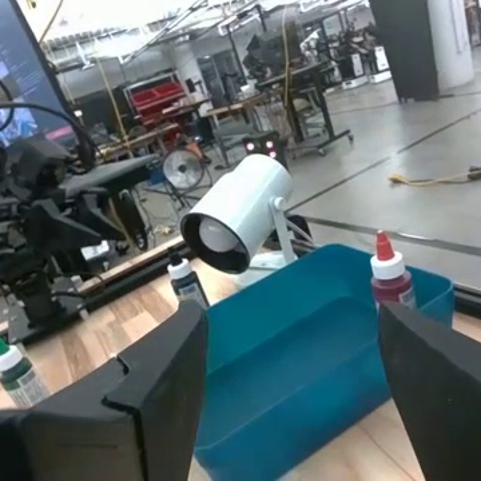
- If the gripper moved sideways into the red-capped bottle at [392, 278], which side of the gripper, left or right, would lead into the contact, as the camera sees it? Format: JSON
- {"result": "right"}
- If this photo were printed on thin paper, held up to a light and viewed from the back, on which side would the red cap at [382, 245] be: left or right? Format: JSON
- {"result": "left"}
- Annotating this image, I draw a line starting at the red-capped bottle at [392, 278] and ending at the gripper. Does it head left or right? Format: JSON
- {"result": "left"}
